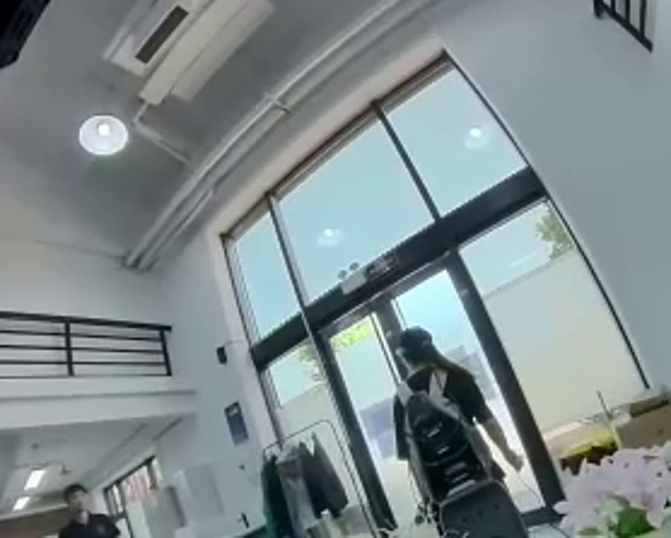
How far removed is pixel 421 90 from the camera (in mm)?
3850

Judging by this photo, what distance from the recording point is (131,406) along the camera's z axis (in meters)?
3.75

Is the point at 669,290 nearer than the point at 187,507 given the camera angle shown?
Yes

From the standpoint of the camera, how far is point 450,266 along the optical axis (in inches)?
122.68

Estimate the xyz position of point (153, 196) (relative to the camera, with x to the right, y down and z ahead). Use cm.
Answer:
(-274.3, -117.7, 553.1)

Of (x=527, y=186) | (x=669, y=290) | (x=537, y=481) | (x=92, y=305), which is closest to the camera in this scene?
(x=669, y=290)

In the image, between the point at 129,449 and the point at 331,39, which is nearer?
the point at 331,39

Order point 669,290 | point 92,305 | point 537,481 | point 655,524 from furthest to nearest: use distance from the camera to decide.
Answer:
1. point 92,305
2. point 537,481
3. point 669,290
4. point 655,524

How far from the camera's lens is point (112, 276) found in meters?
4.75

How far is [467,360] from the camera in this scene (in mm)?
2794

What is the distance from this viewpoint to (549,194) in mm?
2703

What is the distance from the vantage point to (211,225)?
4.80 m

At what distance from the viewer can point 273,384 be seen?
399.7 centimetres

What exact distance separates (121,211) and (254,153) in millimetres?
2311

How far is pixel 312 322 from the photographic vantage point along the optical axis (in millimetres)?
3774

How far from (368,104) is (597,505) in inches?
170.13

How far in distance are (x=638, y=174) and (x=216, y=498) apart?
5.27 m

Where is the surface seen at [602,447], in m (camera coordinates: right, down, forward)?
(1.682, 1.042, 1.713)

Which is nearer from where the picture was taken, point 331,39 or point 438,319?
point 438,319

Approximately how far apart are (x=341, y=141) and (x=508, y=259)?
7.772 feet

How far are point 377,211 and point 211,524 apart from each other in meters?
3.93

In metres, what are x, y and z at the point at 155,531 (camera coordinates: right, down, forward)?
(-2.511, 3.221, 3.756)

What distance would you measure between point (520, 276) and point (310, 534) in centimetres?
321.9
